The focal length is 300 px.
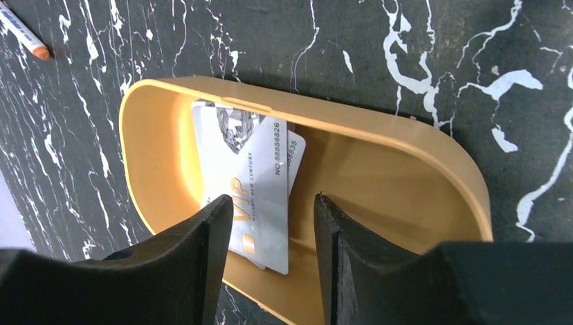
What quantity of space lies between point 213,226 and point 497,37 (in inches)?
4.72

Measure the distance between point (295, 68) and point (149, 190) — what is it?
0.399 ft

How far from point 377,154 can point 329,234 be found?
0.054 metres

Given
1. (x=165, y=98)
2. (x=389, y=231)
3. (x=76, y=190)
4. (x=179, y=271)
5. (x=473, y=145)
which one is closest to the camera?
(x=179, y=271)

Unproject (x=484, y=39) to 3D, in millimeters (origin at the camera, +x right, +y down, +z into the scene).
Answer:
(70, -43, 106)

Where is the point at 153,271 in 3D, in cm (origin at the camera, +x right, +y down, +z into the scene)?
(-2.7, 2.2, 6.0)

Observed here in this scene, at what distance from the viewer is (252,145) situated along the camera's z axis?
145 mm

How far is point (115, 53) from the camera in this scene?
0.228 m

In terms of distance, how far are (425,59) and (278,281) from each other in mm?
129

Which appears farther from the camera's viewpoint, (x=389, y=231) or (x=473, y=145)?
(x=389, y=231)

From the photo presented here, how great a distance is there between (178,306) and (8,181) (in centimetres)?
63.0

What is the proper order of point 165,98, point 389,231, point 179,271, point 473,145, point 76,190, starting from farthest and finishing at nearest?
point 76,190 > point 165,98 > point 389,231 > point 473,145 > point 179,271

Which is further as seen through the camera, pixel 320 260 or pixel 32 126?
pixel 32 126

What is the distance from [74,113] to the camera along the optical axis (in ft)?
0.973

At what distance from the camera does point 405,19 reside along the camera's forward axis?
117mm

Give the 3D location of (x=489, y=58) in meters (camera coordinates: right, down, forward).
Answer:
(0.073, -0.037, 0.106)

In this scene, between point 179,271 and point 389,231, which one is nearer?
point 179,271

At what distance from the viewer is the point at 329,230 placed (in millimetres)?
98

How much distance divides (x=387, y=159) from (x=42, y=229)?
0.582 metres

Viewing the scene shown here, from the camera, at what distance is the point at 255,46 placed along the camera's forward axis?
158 millimetres

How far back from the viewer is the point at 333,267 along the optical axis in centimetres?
9.3

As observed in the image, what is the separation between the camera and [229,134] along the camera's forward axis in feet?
0.494

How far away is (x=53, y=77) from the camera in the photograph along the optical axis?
298 millimetres
